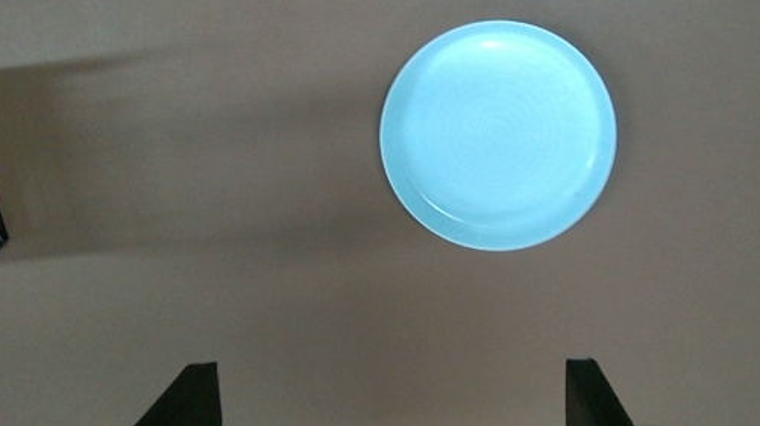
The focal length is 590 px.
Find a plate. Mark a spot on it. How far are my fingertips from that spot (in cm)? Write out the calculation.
Where the fingertips would meet: at (392, 372), depth: about 16.4 cm
Plate: at (499, 119), depth: about 47.7 cm
Forward = object depth - fingertip depth = 47.7 - 16.4 = 31.3 cm
Right of the fingertips: about 6.6 cm
Down from the fingertips: about -9.2 cm
Total distance = sqrt(forward^2 + right^2 + down^2) = sqrt(31.3^2 + 6.6^2 + (-9.2)^2) = 33.3 cm
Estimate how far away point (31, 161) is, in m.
0.522
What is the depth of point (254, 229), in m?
0.520
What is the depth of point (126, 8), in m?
0.483
